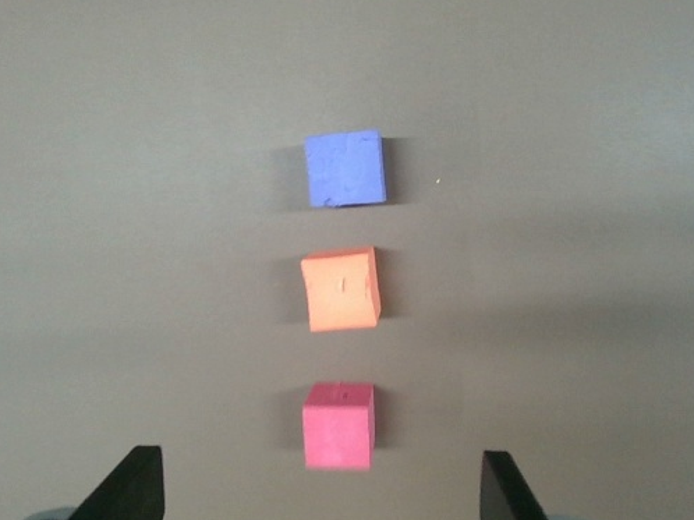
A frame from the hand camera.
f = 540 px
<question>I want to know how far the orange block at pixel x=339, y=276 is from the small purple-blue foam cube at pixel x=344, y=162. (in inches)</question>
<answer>Roughly 3.8in</answer>
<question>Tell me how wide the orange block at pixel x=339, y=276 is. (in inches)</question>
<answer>Roughly 2.4in</answer>
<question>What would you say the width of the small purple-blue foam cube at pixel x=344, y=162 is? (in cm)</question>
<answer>Roughly 6.1cm</answer>
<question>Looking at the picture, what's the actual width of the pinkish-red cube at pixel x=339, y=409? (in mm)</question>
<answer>Roughly 65mm</answer>
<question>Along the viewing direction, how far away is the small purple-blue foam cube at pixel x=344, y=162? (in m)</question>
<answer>Roughly 0.448m</answer>
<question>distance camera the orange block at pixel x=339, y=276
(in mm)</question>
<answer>Roughly 467mm</answer>
